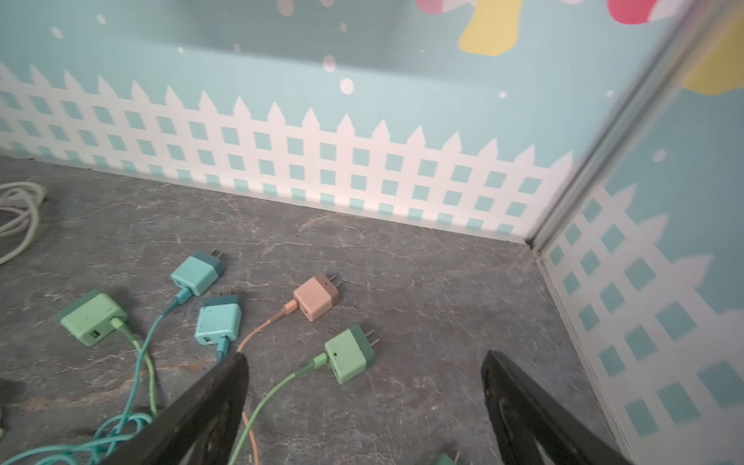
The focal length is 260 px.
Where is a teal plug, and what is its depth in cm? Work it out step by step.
Location: (197, 273)
Edge pixels: (188, 258), (213, 283)
Apparent size = √((213 - 188)² + (283 - 258)²) = 35 px
Actual size ≈ 4.6 cm
Depth = focal length · actual size / apparent size = 260 · 4.6 / 35 = 34.2 cm
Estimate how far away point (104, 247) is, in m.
0.38
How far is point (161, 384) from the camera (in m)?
0.27
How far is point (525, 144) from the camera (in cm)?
41.5
